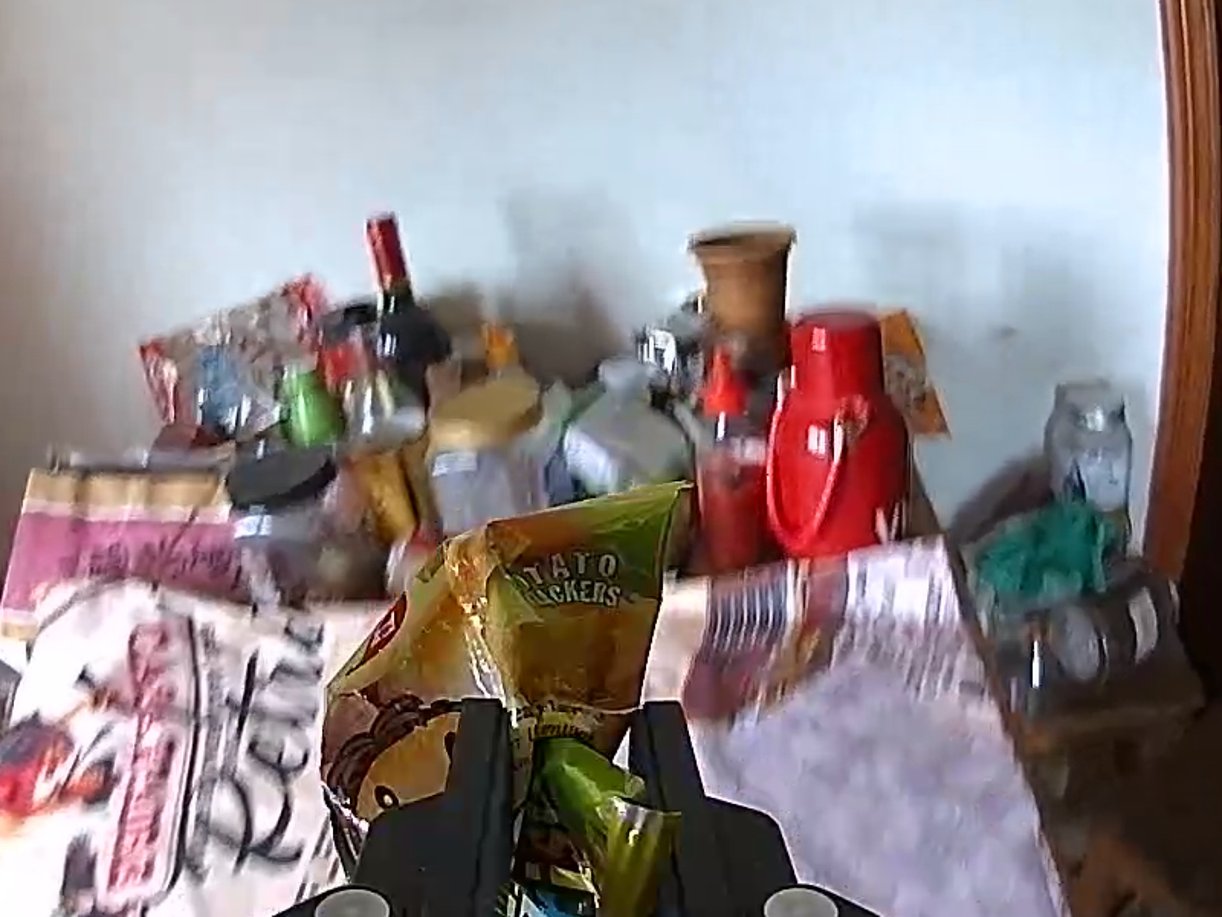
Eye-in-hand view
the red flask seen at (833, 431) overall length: 6.5 inches
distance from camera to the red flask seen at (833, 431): 23.7 inches
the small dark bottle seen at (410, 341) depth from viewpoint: 31.0 inches
